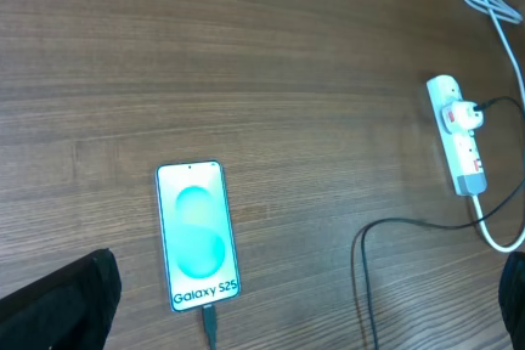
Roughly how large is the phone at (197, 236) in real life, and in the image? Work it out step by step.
Physical size ~ 14.3 cm
Edge pixels: (187, 163), (206, 302)
Size in pixels = sqrt((206 - 187)**2 + (302 - 163)**2) = 140 px
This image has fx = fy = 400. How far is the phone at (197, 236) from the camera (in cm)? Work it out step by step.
Depth = focal length * physical size / size in pixels = 400 * 14.3 / 140 = 40.9 cm
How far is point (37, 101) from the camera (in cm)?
37.3
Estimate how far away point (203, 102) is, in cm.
46.1
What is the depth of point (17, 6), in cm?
38.9
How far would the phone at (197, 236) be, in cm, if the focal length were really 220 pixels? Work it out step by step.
Depth = focal length * physical size / size in pixels = 220 * 14.3 / 140 = 22.5 cm
